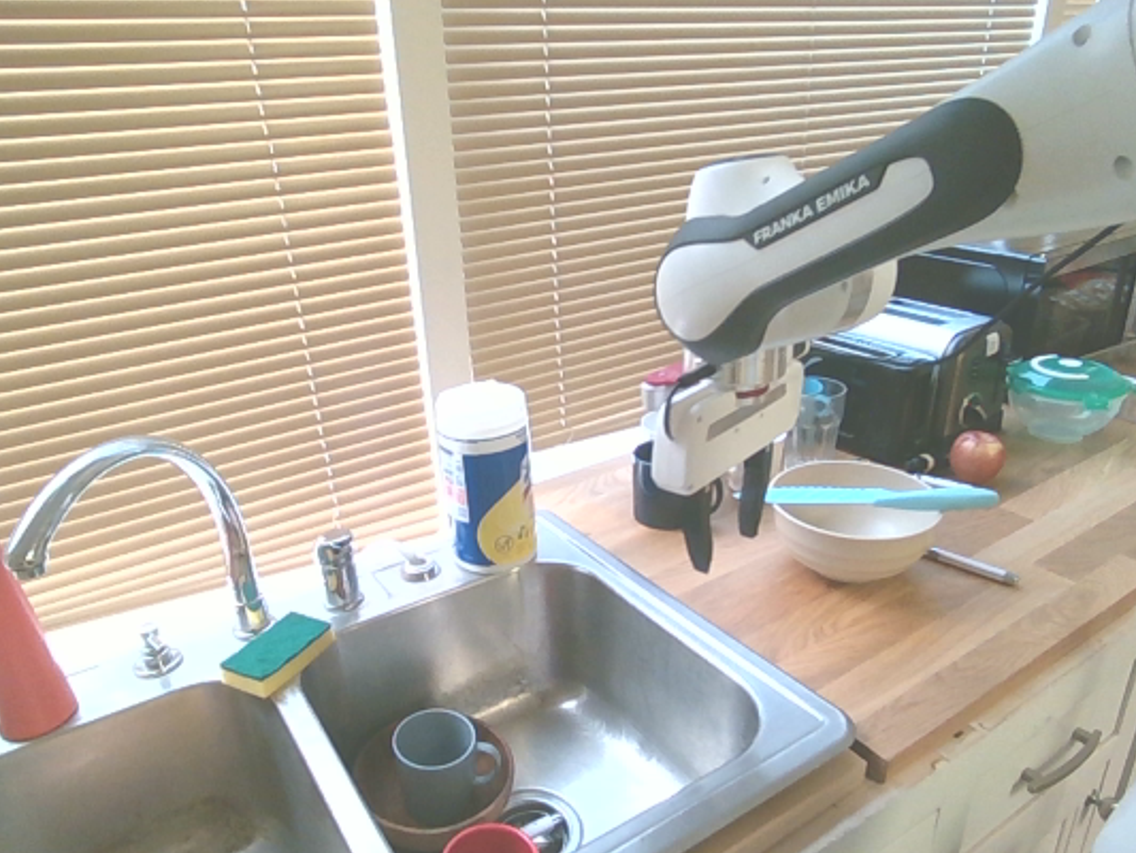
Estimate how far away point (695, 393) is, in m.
0.691
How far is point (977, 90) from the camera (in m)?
0.423
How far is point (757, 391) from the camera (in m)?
0.717
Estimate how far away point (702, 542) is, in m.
0.754
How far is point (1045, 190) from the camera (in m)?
0.411
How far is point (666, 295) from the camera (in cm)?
58.5
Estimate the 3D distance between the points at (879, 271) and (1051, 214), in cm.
17.3
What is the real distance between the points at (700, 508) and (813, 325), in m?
0.207
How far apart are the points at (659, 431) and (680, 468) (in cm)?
3.4
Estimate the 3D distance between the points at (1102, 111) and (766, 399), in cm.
39.9
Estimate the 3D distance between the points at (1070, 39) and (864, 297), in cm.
21.7
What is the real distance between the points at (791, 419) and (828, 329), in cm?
20.9
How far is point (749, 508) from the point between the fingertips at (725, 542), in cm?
4.5
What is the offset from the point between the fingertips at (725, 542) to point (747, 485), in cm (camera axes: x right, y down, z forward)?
2.3, -5.4, 1.2
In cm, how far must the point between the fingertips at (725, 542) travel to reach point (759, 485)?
6.3
